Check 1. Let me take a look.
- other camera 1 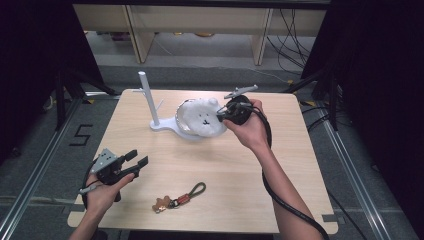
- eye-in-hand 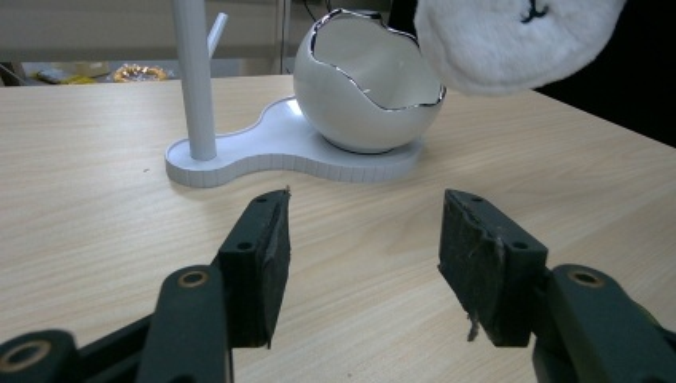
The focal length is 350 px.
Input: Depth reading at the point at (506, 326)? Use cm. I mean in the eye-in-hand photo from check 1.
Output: 7.5 cm.
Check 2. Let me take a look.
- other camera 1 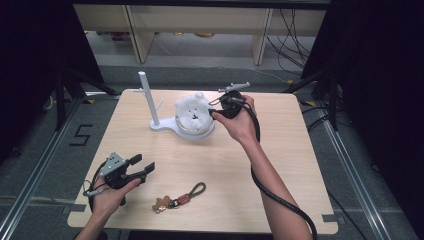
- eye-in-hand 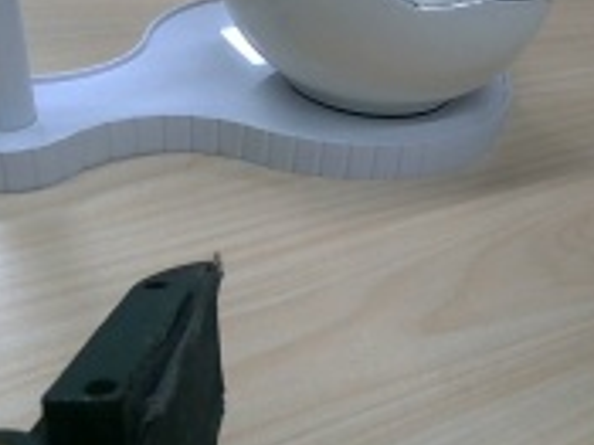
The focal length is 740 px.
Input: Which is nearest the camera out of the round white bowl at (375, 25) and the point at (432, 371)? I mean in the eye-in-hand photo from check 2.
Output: The point at (432, 371).
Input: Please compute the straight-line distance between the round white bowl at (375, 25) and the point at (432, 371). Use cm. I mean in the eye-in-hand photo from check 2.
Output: 11.8 cm.
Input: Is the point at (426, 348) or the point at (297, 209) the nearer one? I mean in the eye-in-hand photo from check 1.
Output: The point at (426, 348).
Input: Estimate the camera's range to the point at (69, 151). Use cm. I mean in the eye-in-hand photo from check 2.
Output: 26.2 cm.
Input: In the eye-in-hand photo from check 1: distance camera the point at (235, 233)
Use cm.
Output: 7.8 cm.
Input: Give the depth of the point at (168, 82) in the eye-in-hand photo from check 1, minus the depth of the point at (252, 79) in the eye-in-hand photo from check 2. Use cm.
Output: 10.7 cm.
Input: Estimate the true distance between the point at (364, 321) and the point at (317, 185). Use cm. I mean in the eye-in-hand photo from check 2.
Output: 7.4 cm.
